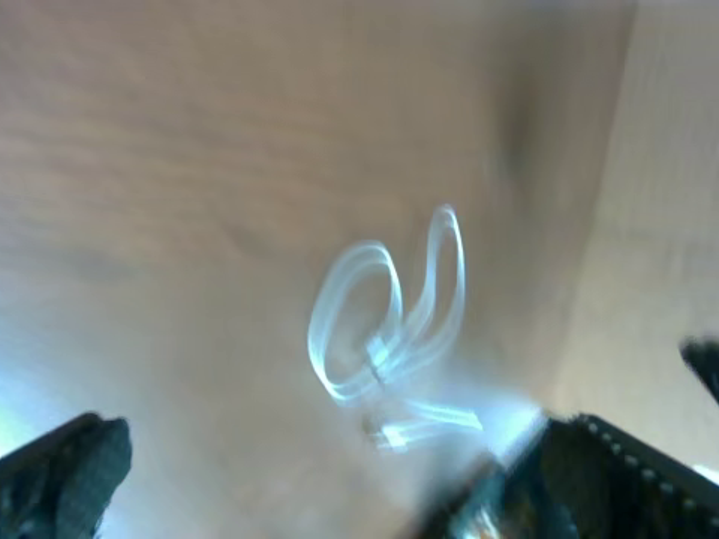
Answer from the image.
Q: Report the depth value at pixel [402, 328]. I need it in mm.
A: approx. 439 mm
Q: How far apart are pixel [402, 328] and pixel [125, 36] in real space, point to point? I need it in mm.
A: approx. 316 mm
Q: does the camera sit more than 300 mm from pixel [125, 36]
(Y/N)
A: N
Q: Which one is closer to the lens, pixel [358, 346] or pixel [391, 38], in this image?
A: pixel [391, 38]
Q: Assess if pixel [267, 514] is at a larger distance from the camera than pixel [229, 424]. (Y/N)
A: Y
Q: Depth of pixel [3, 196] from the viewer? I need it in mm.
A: approx. 172 mm
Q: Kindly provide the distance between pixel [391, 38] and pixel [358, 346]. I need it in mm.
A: approx. 227 mm
